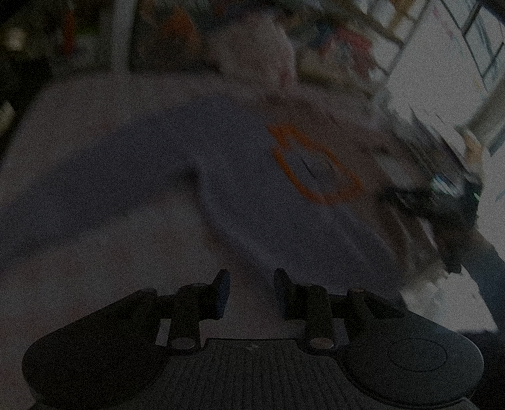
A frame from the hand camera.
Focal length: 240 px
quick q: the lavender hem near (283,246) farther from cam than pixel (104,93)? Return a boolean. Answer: False
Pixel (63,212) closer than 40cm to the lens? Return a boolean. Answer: True
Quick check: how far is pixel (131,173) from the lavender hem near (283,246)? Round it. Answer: 20cm.
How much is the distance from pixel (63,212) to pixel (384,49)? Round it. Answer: 113cm.
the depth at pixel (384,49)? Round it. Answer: 68cm.
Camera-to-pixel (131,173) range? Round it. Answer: 25cm.
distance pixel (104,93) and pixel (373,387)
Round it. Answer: 51cm.
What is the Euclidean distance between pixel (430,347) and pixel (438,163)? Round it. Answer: 71cm.
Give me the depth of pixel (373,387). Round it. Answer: 4cm.
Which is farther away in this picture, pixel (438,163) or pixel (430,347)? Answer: Pixel (438,163).
